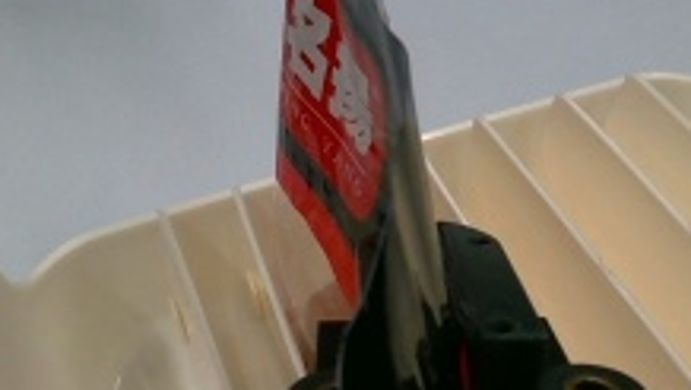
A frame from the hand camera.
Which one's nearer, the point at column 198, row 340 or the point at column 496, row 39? The point at column 198, row 340
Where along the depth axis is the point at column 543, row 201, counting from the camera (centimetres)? 18.4 cm
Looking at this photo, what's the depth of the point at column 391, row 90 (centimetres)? 7.7 cm
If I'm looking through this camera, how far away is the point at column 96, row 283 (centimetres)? 19.3 cm
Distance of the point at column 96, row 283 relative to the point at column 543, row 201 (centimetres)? 12.5 cm
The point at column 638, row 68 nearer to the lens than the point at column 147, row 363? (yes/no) No
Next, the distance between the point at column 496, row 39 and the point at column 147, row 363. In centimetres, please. 22.2 cm
